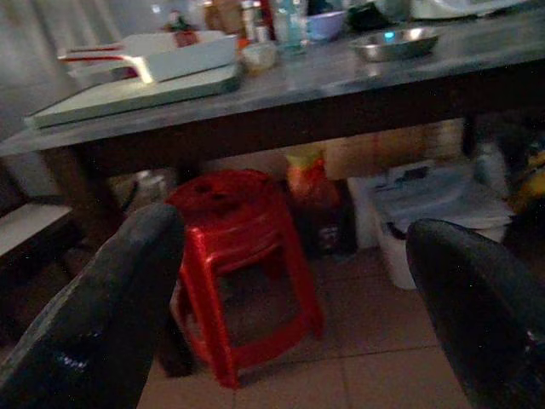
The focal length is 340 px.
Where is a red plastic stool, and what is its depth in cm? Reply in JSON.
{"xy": [237, 219], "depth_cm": 76.3}
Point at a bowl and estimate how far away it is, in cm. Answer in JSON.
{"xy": [419, 40], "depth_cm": 53.9}
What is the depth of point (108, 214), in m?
0.688
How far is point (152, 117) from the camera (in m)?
0.543
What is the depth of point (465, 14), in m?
0.808
